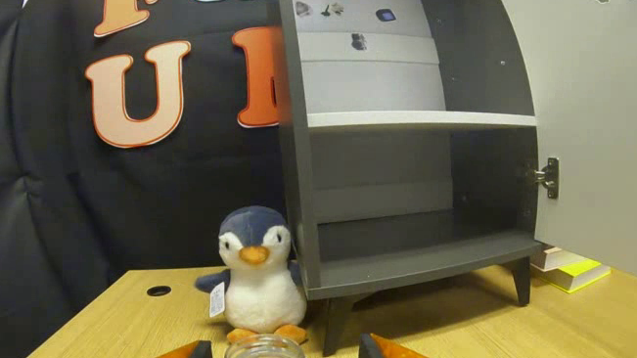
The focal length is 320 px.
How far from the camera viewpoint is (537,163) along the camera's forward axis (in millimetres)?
370

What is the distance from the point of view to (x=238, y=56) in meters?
0.73

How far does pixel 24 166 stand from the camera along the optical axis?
0.59 metres

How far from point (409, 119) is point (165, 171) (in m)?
0.63

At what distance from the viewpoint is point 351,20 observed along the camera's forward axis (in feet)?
1.98

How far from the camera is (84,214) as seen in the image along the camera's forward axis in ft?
2.40

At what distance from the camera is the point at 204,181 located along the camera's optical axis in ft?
2.42

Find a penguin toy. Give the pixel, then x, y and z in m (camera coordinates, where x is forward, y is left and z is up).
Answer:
(261, 267), at (0.393, 0.074, -0.133)

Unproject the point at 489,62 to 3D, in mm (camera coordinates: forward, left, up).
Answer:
(459, -308, 238)

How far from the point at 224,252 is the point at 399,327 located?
11.66 inches

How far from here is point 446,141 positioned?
24.25 inches

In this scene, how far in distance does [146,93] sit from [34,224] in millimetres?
532

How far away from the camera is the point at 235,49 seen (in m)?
0.73

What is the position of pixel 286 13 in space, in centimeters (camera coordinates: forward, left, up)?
(29.9, 2.9, 20.9)

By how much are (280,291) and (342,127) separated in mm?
266

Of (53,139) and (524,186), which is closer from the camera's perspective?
(524,186)

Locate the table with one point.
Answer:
(567,347)

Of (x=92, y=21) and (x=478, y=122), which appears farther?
(x=92, y=21)

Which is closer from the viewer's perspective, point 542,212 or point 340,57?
point 542,212
